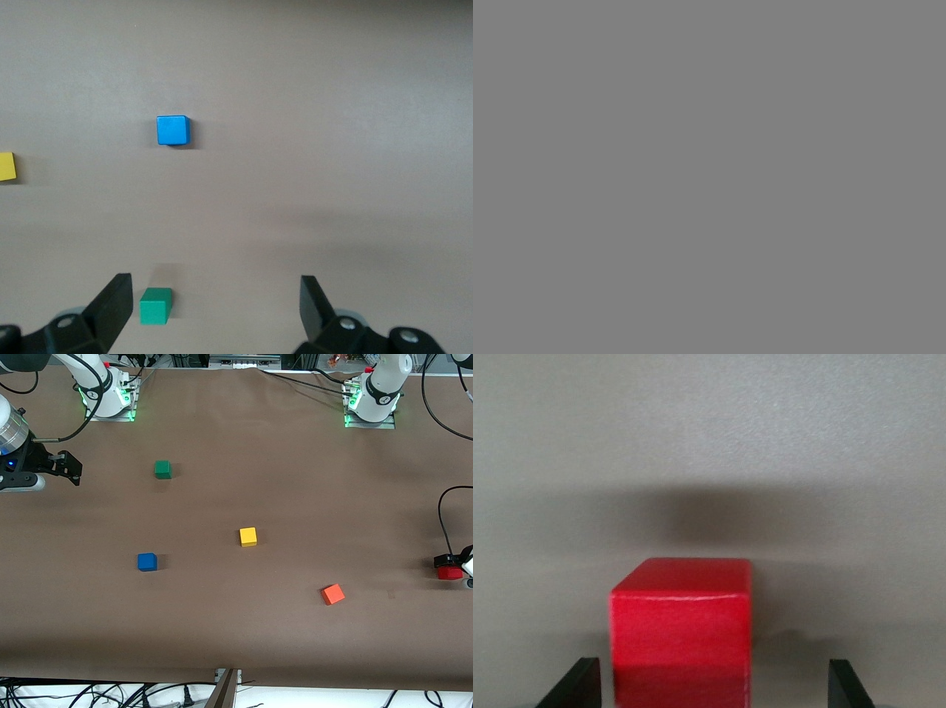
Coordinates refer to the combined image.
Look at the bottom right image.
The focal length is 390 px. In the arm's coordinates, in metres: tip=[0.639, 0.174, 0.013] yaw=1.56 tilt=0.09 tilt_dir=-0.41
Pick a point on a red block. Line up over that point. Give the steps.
Red block: at (679, 637)
Spot straight below the gripper: (715, 667)
Gap right in the image ≈ -0.009 m
Gap up in the image ≈ 0.028 m
Image right, in the arm's axes = (cos(yaw), sin(yaw)) = (cos(1.56), sin(1.56)) = (0.011, 1.000)
Image up, in the arm's axes = (-sin(yaw), cos(yaw)) = (-1.000, 0.011)
Move = gap right × image right + gap up × image up = -0.009 × (0.011, 1.000) + 0.028 × (-1.000, 0.011) = (-0.028, -0.009) m
Target = tip + move = (0.639, 0.174) + (-0.028, -0.009) = (0.611, 0.165) m
Length of the move = √((-0.028)² + (-0.009)²) = 0.029 m
Already lined up (within 0.02 m)? 0.029 ≥ 0.02, so no
